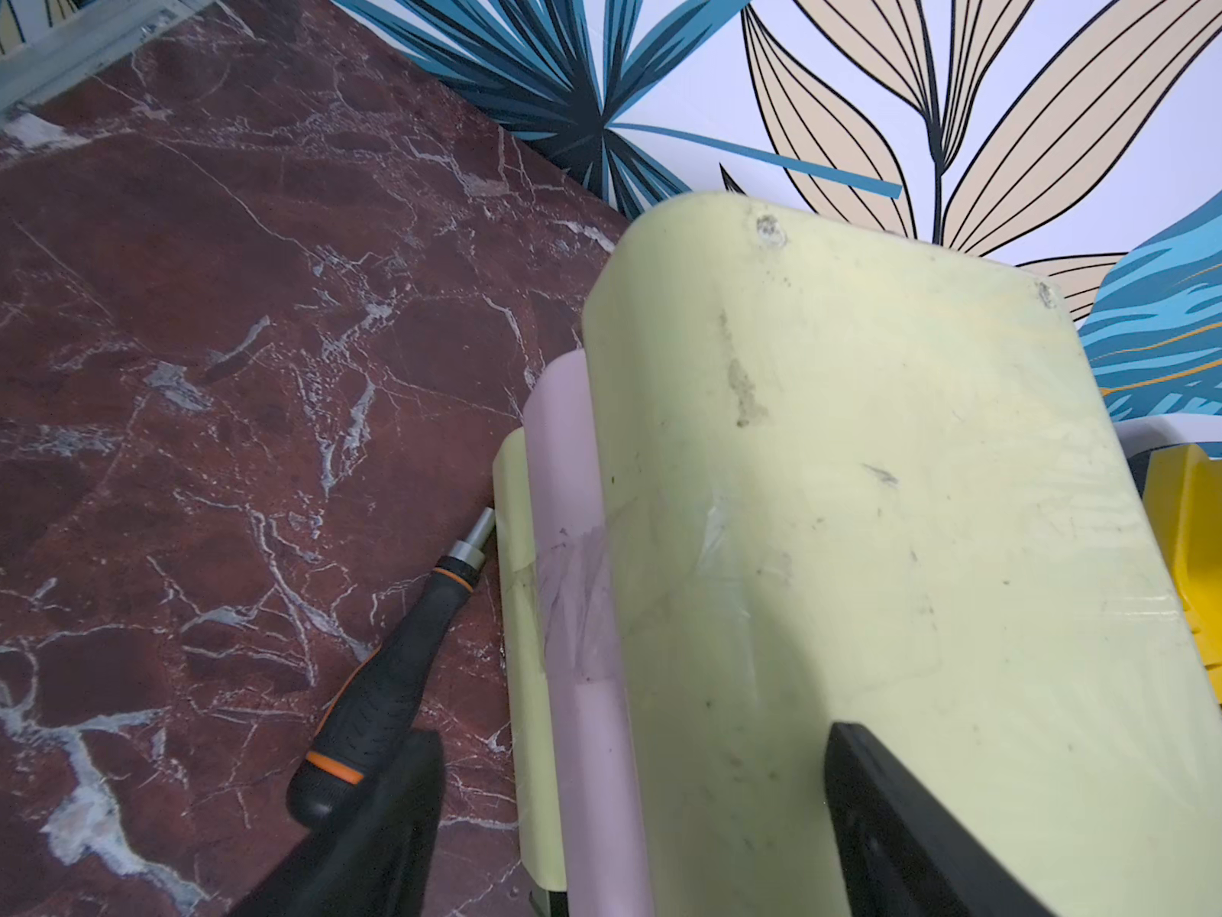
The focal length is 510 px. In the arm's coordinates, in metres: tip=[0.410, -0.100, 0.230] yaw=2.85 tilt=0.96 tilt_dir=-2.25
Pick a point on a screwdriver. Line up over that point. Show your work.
Screwdriver: pixel (366, 724)
Where the gripper would land: (441, 707)
Error right in the picture ≈ -0.036 m
Error up in the picture ≈ -0.005 m
Picture right, in the arm's axes = (cos(yaw), sin(yaw)) = (cos(2.85), sin(2.85)) = (-0.958, 0.287)
Picture up, in the arm's axes = (-sin(yaw), cos(yaw)) = (-0.287, -0.958)
Move = error right × picture right + error up × picture up = -0.036 × (-0.958, 0.287) + (-0.005) × (-0.287, -0.958) = (0.036, -0.006) m
New position = tip + move = (0.410, -0.100) + (0.036, -0.006) = (0.446, -0.106) m
Distance to move = √(0.036² + (-0.006)²) = 0.036 m
Lined up already (within 0.02 m)? 0.036 ≥ 0.02, so no
